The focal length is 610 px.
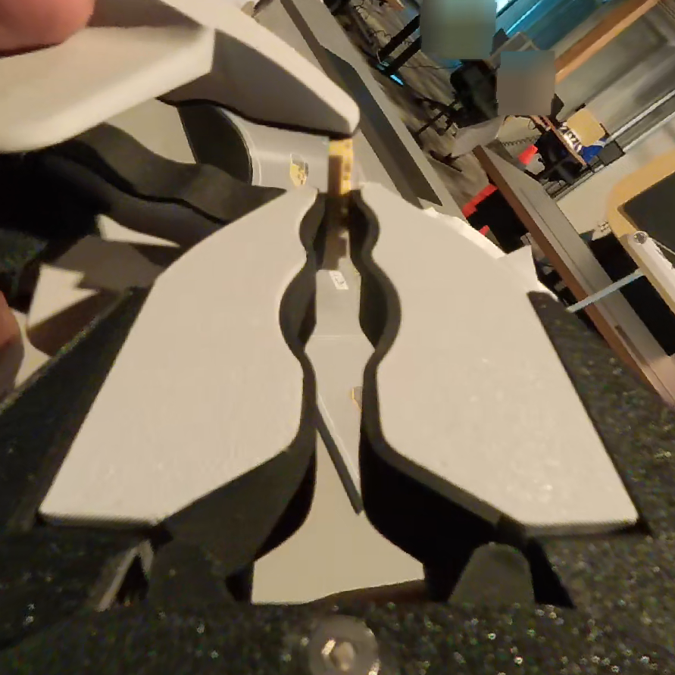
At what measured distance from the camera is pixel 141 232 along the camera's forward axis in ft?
0.516

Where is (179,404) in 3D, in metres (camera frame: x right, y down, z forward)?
(-0.020, 0.007, 0.078)

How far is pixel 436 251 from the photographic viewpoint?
0.339ft

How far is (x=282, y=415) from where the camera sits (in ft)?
0.254

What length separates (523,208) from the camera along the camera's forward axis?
181.7cm

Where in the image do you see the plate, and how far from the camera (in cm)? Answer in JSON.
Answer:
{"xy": [339, 177], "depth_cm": 12.5}

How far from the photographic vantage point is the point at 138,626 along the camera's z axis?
0.056 metres

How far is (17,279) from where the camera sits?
0.141 m

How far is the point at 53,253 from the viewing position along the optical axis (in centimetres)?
14.7

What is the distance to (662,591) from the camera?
0.064 meters
